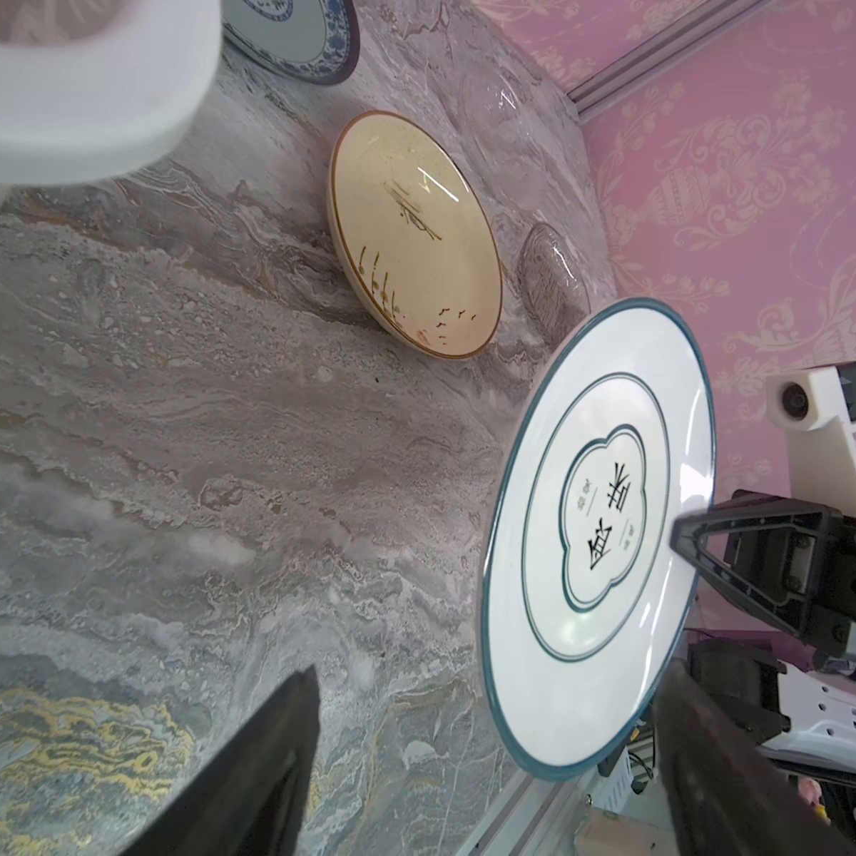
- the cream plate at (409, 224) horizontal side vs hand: Left
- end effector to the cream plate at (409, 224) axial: 14 inches
